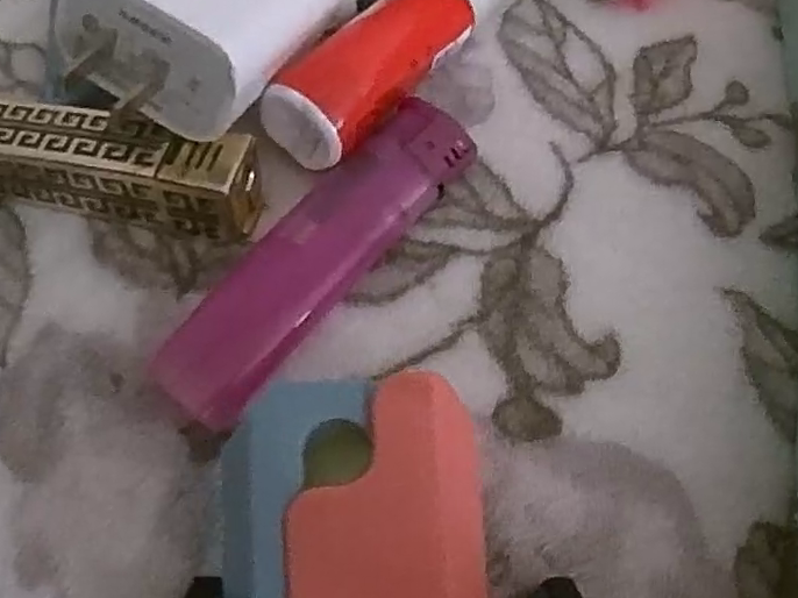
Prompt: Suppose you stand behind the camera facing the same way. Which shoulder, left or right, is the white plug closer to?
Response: left

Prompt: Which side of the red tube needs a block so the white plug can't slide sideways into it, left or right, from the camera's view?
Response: left

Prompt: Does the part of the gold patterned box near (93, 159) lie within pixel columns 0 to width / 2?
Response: yes

